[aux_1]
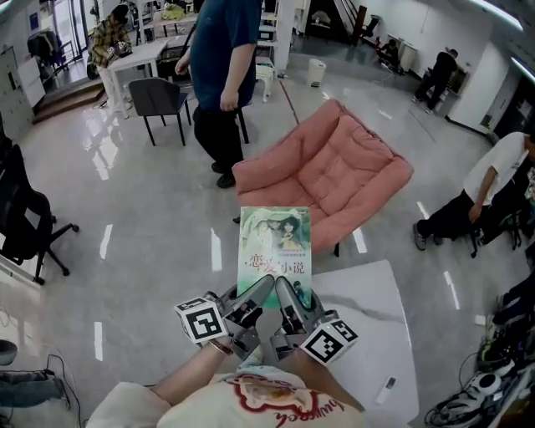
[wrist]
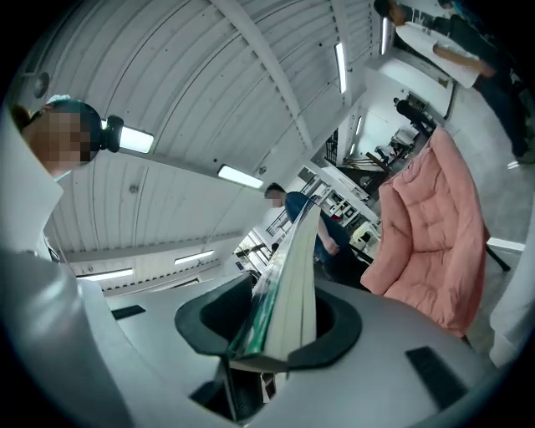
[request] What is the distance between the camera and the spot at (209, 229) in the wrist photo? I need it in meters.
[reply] 3.27 meters
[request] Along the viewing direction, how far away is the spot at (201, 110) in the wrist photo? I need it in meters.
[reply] 1.25 meters
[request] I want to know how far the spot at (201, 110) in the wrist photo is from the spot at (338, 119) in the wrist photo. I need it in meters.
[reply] 4.01 meters
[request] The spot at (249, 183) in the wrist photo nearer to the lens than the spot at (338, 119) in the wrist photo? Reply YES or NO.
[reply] YES
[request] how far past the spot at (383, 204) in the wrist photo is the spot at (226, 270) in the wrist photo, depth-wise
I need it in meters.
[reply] 4.10 meters
